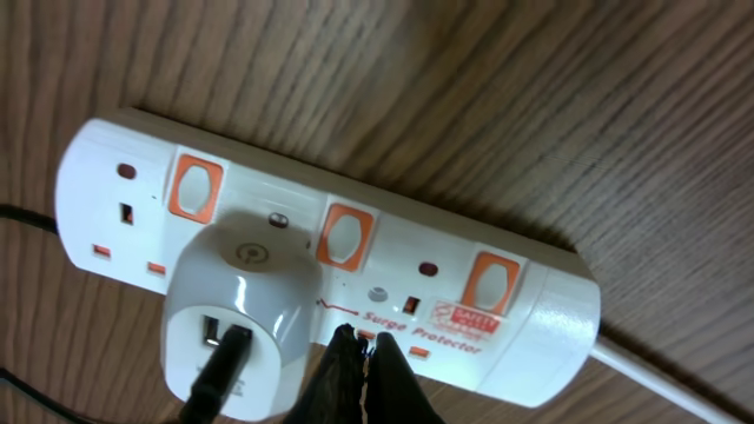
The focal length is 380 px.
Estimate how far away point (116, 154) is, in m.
0.127
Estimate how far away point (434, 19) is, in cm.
11.8
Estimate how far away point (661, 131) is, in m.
0.126
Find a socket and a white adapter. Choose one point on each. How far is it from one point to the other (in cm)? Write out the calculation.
Socket: at (405, 254), depth ≈ 13.3 cm
White adapter: at (242, 312), depth ≈ 10.5 cm
Gap across the image ≈ 4.9 cm
Depth gap = 13.3 - 10.5 = 2.8 cm
Total distance = sqrt(gap across the image^2 + depth gap^2) = sqrt(4.9^2 + 2.8^2) = 5.6 cm
